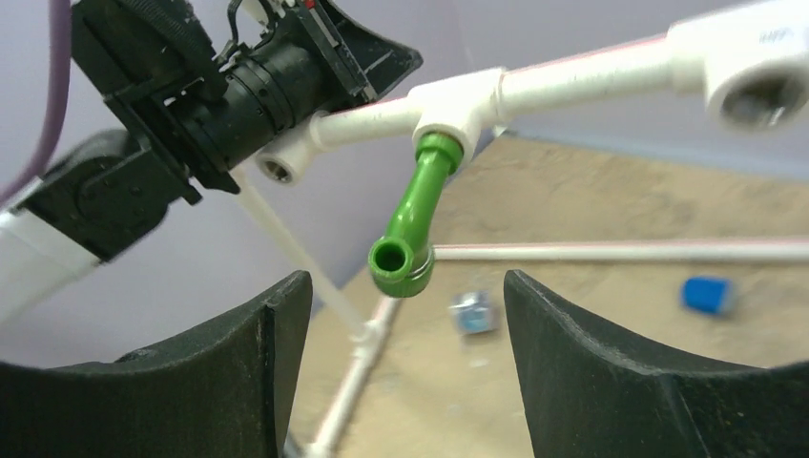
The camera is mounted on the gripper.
> you're the gripper. is the faucet at pixel x=411, y=229 less than 9 centimetres from your fingertips? Answer yes or no.
Yes
